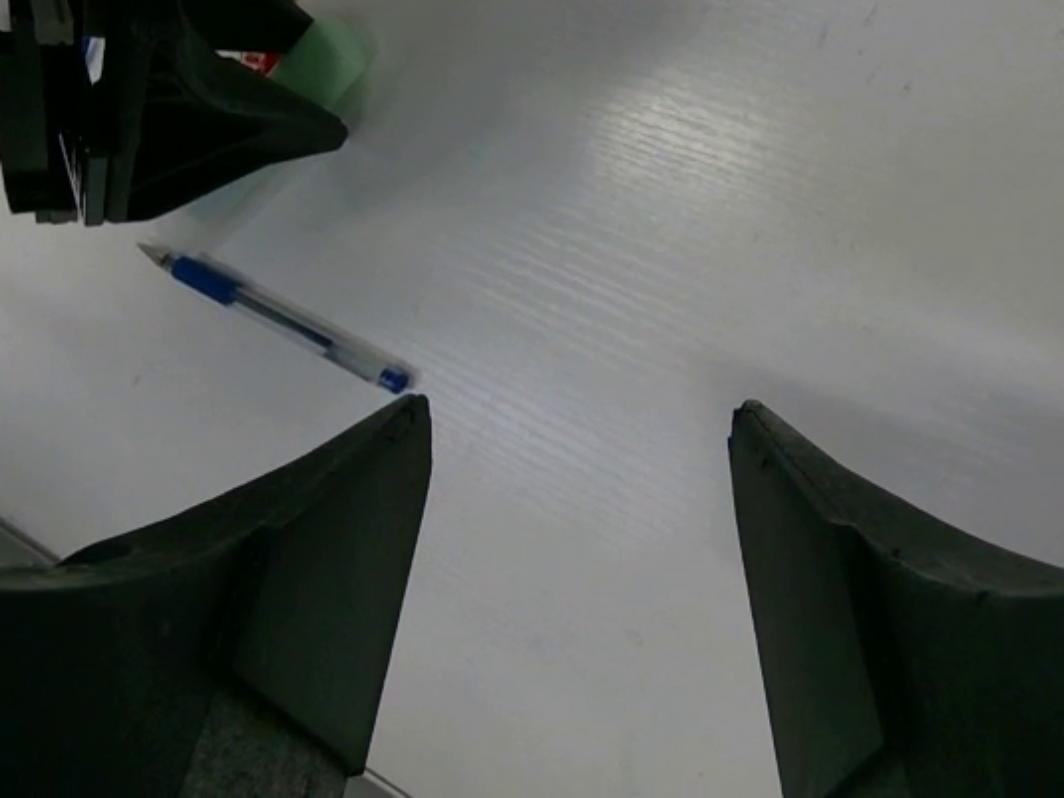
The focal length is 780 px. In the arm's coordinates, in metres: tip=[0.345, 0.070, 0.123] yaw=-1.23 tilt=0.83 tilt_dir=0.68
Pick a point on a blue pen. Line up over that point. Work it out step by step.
Blue pen: at (207, 279)
Going straight down, the gripper lands at: (707, 342)
Offset right in the image ≈ -0.201 m
Offset up in the image ≈ 0.017 m
Image right, in the arm's axes = (cos(yaw), sin(yaw)) = (cos(-1.23), sin(-1.23)) = (0.334, -0.942)
Image up, in the arm's axes = (-sin(yaw), cos(yaw)) = (0.942, 0.334)
Move = offset right × image right + offset up × image up = -0.201 × (0.334, -0.942) + 0.017 × (0.942, 0.334) = (-0.051, 0.195) m
New position = tip + move = (0.345, 0.070) + (-0.051, 0.195) = (0.294, 0.265) m
Distance to move = √((-0.051)² + 0.195²) = 0.202 m
Lined up before moving (within 0.02 m)? 0.202 ≥ 0.02, so no
